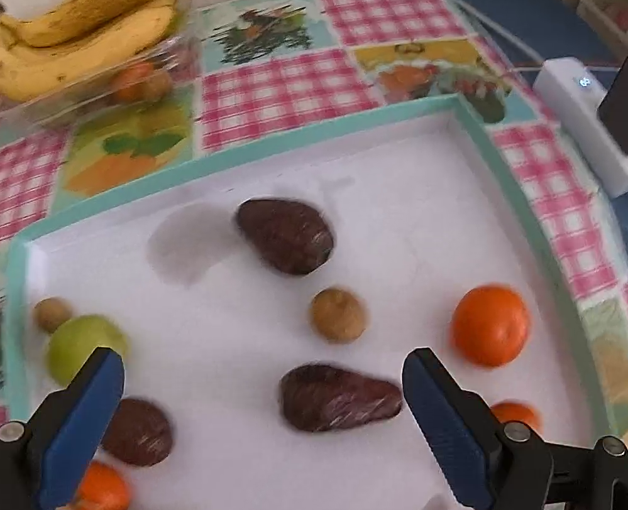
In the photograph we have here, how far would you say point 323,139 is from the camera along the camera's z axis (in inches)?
8.26

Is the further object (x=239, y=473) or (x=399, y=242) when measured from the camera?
(x=399, y=242)

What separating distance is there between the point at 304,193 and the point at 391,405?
0.401ft

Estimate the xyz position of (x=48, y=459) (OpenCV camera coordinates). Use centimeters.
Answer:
(-5.1, 4.2, 5.5)

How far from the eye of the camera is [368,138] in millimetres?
218

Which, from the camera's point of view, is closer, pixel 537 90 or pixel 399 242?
pixel 399 242

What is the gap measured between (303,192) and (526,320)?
135 mm

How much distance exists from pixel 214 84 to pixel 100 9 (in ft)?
0.38

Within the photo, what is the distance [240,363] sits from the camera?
7.11 inches

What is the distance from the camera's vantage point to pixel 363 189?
0.21 metres

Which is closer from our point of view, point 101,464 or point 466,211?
point 101,464

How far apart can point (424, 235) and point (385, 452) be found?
0.11 metres

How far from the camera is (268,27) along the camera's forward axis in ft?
1.00

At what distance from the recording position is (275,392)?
0.573ft

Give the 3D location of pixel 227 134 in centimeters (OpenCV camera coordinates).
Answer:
(-5.6, -8.0, 24.1)

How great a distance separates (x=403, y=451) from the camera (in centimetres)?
16.1

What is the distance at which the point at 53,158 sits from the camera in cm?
25.4
